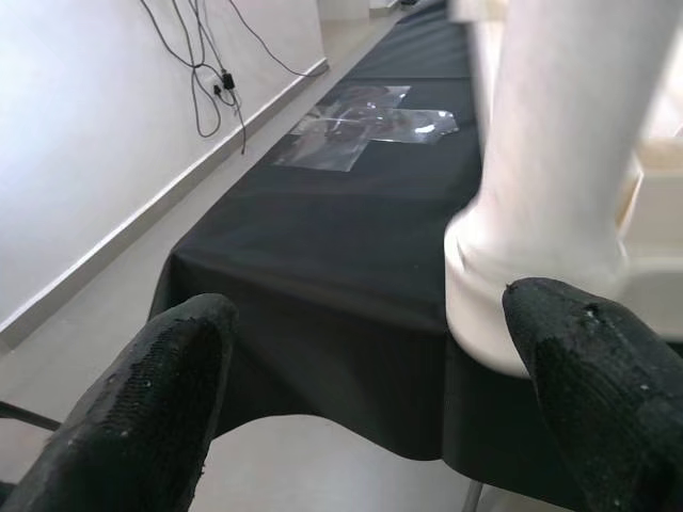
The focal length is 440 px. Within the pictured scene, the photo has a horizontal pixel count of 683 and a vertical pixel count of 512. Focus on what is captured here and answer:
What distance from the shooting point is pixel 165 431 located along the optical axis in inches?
2.55

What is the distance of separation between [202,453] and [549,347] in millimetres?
64

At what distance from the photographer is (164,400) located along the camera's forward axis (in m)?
0.066

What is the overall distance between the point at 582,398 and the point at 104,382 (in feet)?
0.242

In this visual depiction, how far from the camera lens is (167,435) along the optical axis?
0.065 meters

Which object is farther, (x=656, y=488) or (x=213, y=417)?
(x=213, y=417)

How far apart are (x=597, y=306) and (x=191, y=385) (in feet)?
0.228

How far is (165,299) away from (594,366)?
0.250 metres

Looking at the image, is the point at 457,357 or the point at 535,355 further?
the point at 457,357

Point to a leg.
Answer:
(561, 160)

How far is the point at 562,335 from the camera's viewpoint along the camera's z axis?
0.246 ft

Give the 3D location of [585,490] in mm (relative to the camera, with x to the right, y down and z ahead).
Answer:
(39, 38, 71)

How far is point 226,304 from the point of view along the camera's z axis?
3.75 inches

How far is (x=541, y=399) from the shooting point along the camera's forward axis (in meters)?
0.083

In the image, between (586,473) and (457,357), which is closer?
(586,473)

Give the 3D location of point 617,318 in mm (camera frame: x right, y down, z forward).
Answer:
(43, 10, 69)

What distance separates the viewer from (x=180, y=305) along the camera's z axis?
0.086 m

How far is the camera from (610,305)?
0.072 metres
